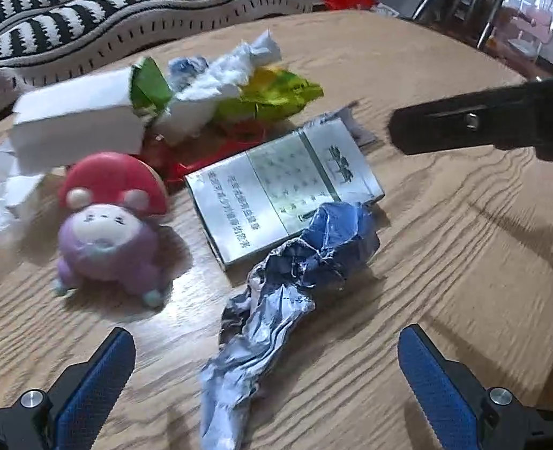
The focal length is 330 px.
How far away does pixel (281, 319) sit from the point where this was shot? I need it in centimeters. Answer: About 13.0 cm.
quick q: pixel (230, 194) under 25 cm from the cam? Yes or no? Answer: yes
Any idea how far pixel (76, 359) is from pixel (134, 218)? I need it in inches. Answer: Looks like 3.1 in.
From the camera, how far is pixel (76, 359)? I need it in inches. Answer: 5.2 in.
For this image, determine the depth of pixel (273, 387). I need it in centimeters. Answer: The camera is 13.1 cm from pixel (273, 387).
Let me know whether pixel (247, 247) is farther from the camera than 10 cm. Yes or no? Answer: yes
